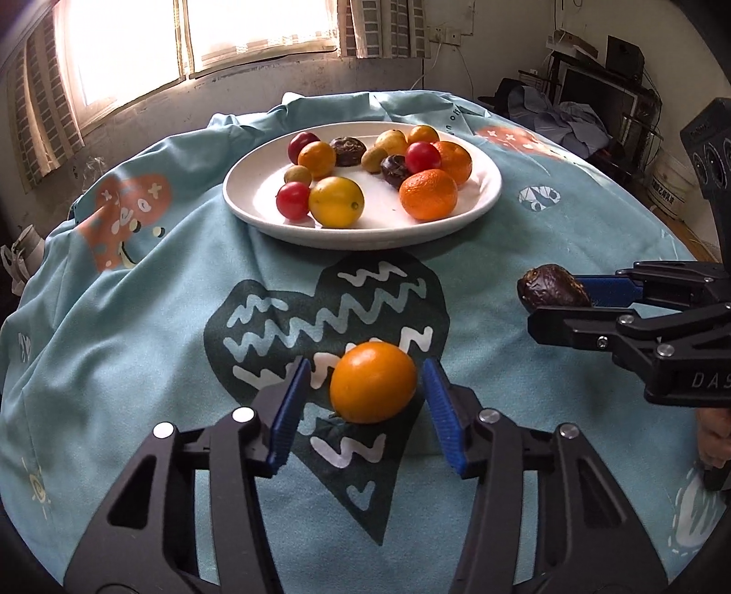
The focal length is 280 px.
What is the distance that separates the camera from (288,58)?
71.9cm

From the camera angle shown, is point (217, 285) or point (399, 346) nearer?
point (399, 346)

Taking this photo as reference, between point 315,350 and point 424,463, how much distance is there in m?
0.08

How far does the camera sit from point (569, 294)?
0.352ft

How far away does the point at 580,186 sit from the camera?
0.848 feet

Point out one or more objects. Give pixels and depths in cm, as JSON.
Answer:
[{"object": "cloth-covered tabletop", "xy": [137, 320], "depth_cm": 15.6}, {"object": "orange fruit", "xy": [373, 383], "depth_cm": 11.1}]

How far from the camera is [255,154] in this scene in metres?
0.27

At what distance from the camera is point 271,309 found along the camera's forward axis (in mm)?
155

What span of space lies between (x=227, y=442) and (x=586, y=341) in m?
0.13

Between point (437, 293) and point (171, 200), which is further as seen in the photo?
point (171, 200)

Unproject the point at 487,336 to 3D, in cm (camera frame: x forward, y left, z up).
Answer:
(14.9, -7.0, -2.7)

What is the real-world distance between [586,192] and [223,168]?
45.2 centimetres

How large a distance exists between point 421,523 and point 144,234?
0.31 metres

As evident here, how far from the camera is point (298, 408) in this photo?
94mm

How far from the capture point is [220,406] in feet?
0.41

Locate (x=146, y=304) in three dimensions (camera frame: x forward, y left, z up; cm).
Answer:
(16.6, 16.6, -1.1)

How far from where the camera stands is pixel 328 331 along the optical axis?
15.0 centimetres

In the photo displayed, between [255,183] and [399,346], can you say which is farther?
[255,183]
